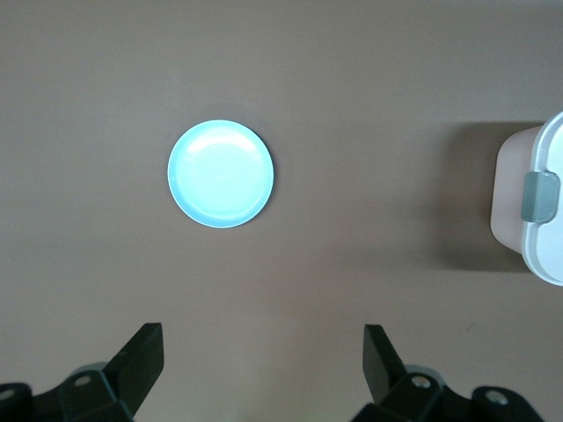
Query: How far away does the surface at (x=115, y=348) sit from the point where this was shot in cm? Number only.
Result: 67
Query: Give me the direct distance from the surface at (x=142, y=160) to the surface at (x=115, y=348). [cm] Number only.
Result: 38
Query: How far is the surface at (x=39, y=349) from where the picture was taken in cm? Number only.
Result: 68
